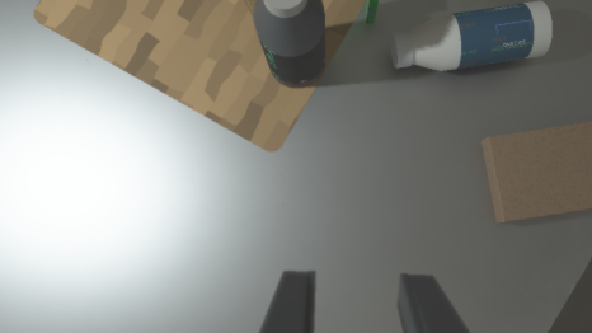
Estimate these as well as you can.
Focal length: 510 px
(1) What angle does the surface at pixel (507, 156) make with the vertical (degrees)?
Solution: 90
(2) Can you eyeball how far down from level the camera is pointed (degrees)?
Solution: 82
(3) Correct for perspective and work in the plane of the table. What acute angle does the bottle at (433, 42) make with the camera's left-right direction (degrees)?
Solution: 8
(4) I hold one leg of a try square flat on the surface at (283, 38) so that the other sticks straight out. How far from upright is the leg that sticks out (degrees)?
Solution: 65
